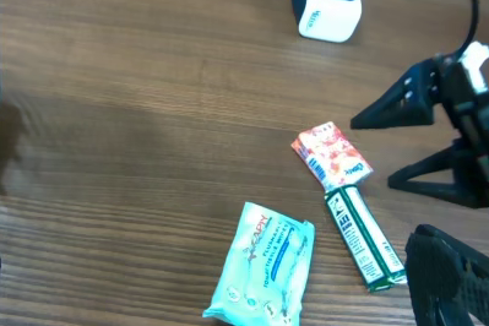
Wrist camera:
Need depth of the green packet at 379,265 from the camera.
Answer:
35.5 cm.
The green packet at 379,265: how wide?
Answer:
3.4 cm.
